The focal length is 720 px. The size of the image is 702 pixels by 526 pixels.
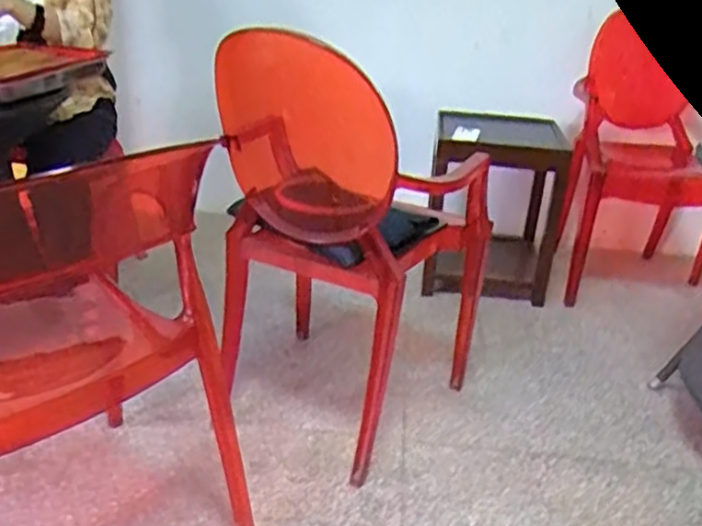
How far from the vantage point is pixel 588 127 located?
7.206 feet

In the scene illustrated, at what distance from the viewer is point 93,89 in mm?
1802

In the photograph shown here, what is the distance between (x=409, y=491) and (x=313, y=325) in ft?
2.120

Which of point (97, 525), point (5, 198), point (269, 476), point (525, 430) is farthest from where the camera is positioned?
point (525, 430)

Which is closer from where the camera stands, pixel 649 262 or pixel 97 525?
pixel 97 525

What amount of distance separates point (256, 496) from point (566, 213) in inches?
53.29

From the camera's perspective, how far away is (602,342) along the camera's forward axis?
81.70 inches

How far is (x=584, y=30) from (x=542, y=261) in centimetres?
79.3

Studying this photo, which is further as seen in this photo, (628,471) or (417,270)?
(417,270)

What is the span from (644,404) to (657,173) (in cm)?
91.0

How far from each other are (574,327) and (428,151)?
2.668ft

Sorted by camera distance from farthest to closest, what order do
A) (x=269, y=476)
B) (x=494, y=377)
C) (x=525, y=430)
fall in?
1. (x=494, y=377)
2. (x=525, y=430)
3. (x=269, y=476)

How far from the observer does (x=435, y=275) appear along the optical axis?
2.198m

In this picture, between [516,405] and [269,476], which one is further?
[516,405]

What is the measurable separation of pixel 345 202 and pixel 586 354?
88.9 centimetres

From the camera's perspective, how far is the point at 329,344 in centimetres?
193.9

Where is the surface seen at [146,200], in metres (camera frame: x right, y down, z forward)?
(-0.365, -0.111, 1.278)

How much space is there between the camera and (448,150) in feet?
6.832

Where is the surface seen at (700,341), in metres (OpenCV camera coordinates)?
(0.791, 0.178, 1.620)

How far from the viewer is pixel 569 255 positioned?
2.294m

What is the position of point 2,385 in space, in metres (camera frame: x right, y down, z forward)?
(-0.494, 0.174, 1.014)

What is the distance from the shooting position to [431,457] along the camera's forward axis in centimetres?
156.4

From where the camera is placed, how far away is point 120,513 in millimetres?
1346
